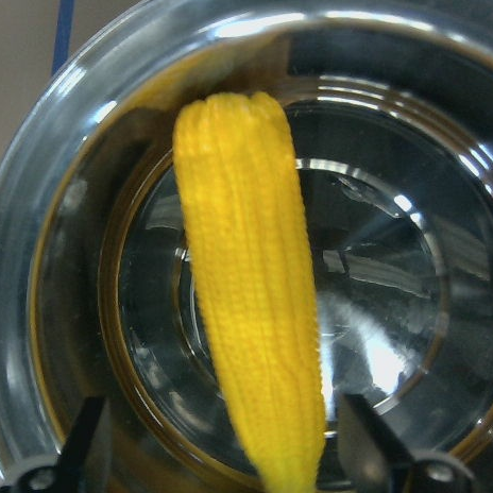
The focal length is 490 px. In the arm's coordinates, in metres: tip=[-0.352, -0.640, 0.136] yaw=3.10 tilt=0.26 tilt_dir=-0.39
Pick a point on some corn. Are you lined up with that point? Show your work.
Corn: at (234, 150)
Spot straight below the gripper: (241, 373)
Gap right in the picture ~ 0.000 m
Gap up in the picture ~ 0.092 m
Picture right, in the arm's axes = (cos(yaw), sin(yaw)) = (cos(3.10), sin(3.10)) = (-0.999, 0.042)
Picture up, in the arm's axes = (-sin(yaw), cos(yaw)) = (-0.042, -0.999)
Move = gap right * picture right + gap up * picture up = 0.000 * (-0.999, 0.042) + 0.092 * (-0.042, -0.999) = (-0.004, -0.092) m
New position = tip + move = (-0.352, -0.640) + (-0.004, -0.092) = (-0.356, -0.732) m
Distance to move = sqrt((-0.004)**2 + (-0.092)**2) = 0.092 m
Lined up (within 0.02 m)? 0.092 >= 0.02, so no
